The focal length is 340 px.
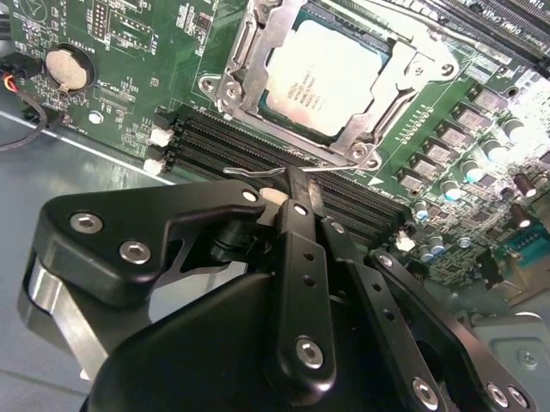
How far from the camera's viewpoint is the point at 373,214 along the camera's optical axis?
205 millimetres

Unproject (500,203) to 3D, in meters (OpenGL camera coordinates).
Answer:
(0.129, 0.000, -0.192)

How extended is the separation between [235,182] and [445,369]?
82 millimetres

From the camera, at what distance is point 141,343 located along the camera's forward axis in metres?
0.058

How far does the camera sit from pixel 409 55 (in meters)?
0.143

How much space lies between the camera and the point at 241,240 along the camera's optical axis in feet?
0.358

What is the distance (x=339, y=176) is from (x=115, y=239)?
0.145 m

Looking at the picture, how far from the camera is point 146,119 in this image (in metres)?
0.187

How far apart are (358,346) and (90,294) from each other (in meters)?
0.060

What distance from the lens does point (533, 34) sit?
13.5 cm

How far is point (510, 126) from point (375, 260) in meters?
0.103

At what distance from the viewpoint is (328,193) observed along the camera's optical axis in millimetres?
199

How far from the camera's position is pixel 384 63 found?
0.145 meters

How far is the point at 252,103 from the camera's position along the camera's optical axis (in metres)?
0.165

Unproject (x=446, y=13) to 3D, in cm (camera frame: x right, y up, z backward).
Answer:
(6.9, 7.6, -13.4)

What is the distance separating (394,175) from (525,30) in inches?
3.29

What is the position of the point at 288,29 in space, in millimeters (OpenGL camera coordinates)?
(6, 73, -141)

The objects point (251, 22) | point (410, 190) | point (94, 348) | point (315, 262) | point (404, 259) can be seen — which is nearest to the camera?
point (94, 348)

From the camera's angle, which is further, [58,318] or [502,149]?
[502,149]

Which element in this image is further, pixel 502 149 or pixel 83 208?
pixel 502 149

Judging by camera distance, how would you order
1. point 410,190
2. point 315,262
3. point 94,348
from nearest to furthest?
point 94,348 → point 315,262 → point 410,190

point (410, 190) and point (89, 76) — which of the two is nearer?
point (89, 76)

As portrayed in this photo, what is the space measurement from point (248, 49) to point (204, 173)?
7.8cm
